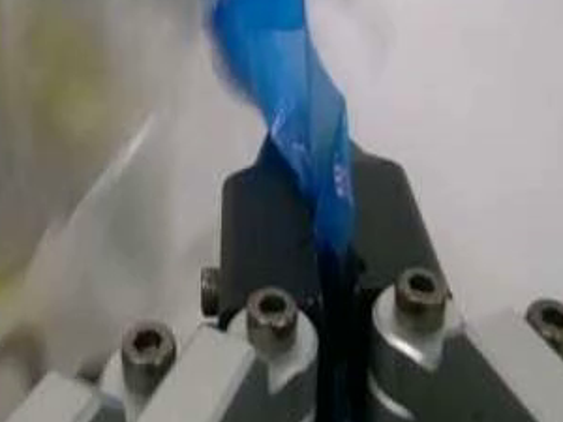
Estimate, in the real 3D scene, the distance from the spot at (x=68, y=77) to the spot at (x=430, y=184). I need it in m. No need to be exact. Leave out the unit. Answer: 0.25
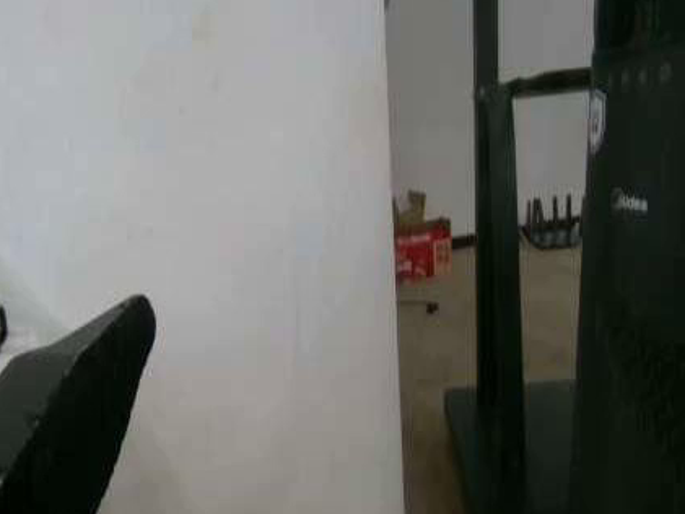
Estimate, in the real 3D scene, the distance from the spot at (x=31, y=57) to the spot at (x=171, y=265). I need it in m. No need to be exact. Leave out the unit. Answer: 0.19
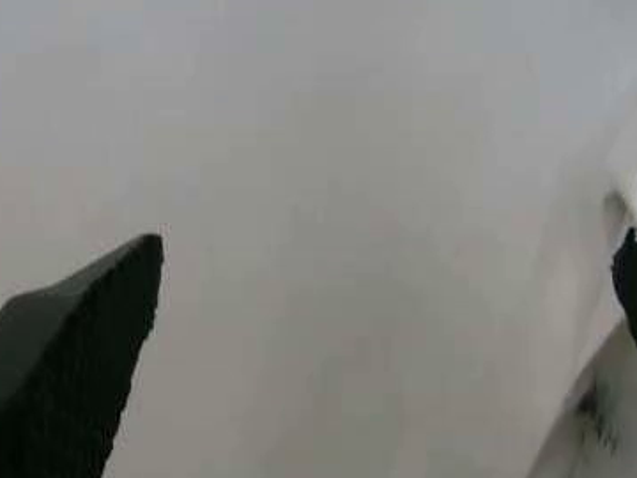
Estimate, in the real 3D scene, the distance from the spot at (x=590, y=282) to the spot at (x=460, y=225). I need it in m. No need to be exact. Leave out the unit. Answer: 0.11
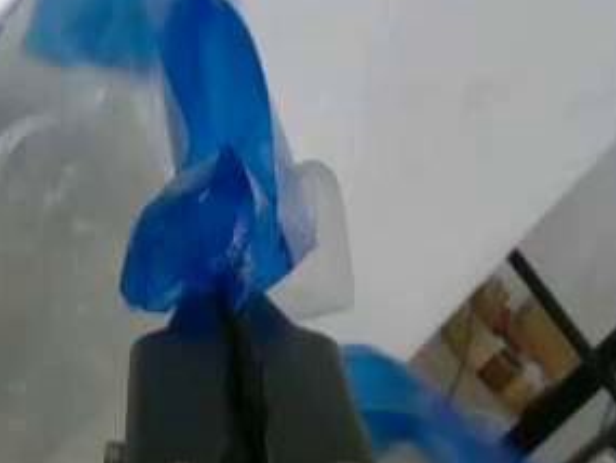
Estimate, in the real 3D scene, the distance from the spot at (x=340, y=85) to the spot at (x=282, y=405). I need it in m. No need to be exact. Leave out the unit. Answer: 0.45
